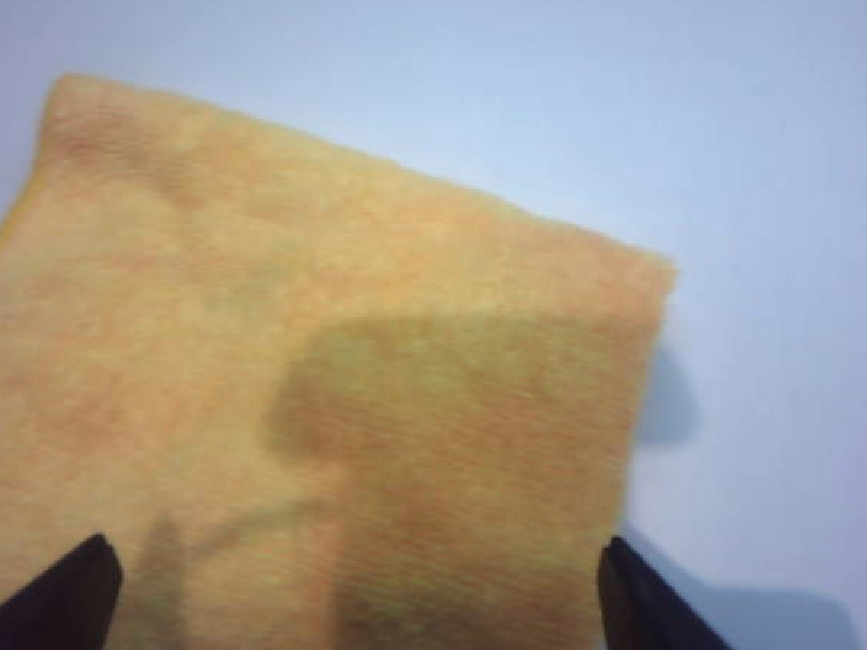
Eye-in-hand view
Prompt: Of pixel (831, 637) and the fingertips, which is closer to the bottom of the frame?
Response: pixel (831, 637)

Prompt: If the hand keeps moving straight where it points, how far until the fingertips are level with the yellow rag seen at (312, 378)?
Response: 4.0 cm

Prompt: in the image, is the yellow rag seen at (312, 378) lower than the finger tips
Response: no

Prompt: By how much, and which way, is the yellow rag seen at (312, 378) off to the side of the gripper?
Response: left: 1.3 cm

